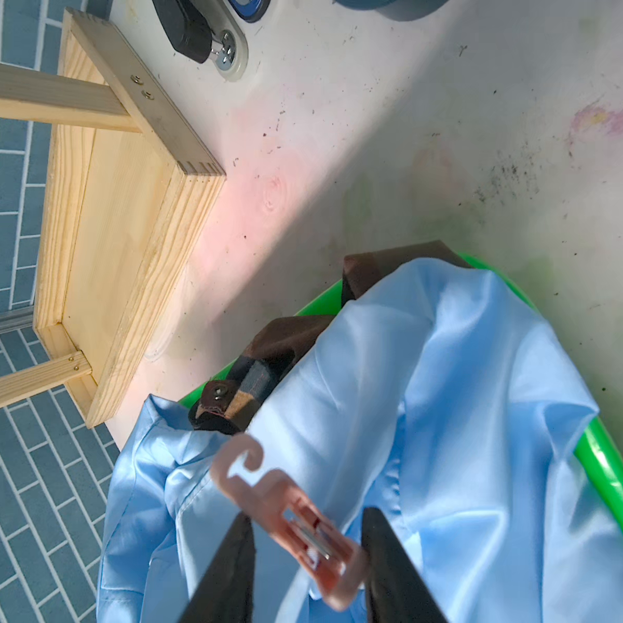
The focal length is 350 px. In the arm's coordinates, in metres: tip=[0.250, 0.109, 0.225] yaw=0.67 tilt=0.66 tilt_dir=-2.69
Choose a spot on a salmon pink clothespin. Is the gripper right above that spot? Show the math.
Salmon pink clothespin: at (339, 569)
Spot straight below the gripper: (482, 317)
Error right in the image ~ 0.015 m, ignoring height (the point only appears left of the landing spot because of the viewpoint)
Error up in the image ~ 0.002 m
Image right, in the arm's axes = (cos(yaw), sin(yaw)) = (cos(0.67), sin(0.67)) = (0.784, 0.621)
Image up, in the arm's axes = (-sin(yaw), cos(yaw)) = (-0.621, 0.784)
Move = error right * image right + error up * image up = 0.015 * (0.784, 0.621) + 0.002 * (-0.621, 0.784) = (0.011, 0.011) m
Target = tip + move = (0.250, 0.109) + (0.011, 0.011) = (0.261, 0.120) m
Distance to move = sqrt(0.011**2 + 0.011**2) = 0.016 m
Lined up (within 0.02 m)? 0.016 < 0.02, so yes
